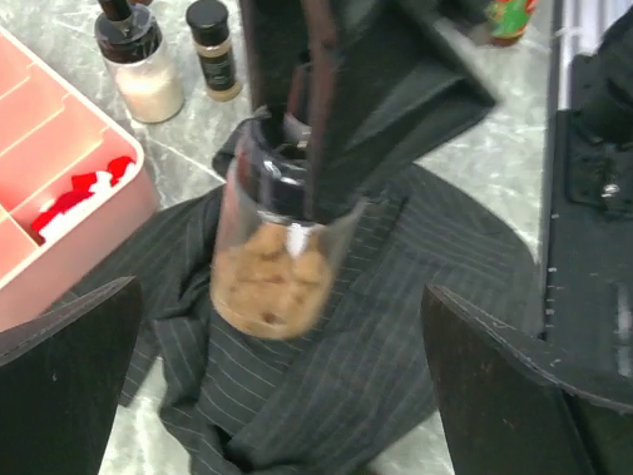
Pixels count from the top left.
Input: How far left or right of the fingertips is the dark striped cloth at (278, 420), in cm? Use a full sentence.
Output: Measured sideways from the fingers, the position of the dark striped cloth at (278, 420) is 1.0 cm to the left.
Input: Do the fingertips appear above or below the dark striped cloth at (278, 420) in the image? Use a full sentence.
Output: The fingertips appear above the dark striped cloth at (278, 420) in the image.
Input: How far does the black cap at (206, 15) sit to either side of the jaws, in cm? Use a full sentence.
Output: The lateral move that lines the hand up with the black cap at (206, 15) is 8.8 cm to the left.
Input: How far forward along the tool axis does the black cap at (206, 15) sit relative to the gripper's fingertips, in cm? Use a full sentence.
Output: The approach-axis offset between the TCP and the black cap at (206, 15) is 37.3 cm.
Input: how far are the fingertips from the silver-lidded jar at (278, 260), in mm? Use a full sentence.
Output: The separation between the fingertips and the silver-lidded jar at (278, 260) measures 69 mm.
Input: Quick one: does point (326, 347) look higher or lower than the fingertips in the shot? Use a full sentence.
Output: Point (326, 347) is lower in the shot.
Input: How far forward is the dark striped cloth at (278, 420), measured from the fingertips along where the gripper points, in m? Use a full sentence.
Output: The forward offset of the dark striped cloth at (278, 420) from the gripper's fingertips along the gripper's pointing direction is 0.039 m.
